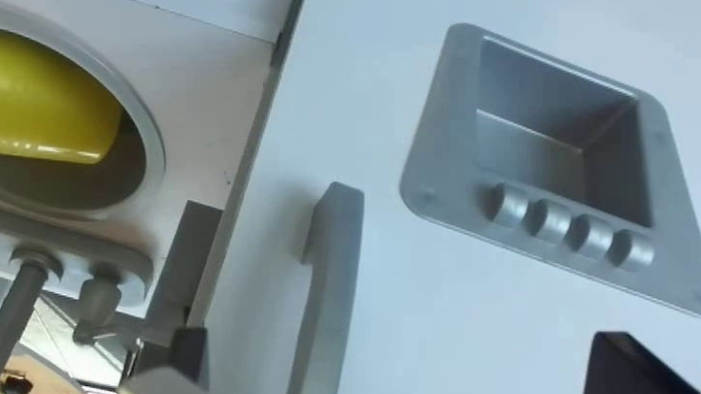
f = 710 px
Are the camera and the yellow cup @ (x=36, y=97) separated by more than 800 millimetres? No
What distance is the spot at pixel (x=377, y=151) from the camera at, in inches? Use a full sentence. From where the picture was taken, the spot at pixel (x=377, y=151) is about 11.7 inches away.
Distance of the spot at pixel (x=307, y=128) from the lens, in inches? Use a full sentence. The z-distance from the camera to the spot at pixel (x=307, y=128) is 11.4 inches.
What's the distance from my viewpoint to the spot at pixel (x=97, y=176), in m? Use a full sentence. The z-distance from the camera to the spot at pixel (x=97, y=176) is 0.430 metres.
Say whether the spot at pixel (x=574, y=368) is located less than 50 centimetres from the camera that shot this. Yes
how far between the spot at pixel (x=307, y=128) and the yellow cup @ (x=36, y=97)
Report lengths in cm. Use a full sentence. A straight line from the spot at pixel (x=307, y=128) to the yellow cup @ (x=36, y=97) would be 17.5 centimetres long.
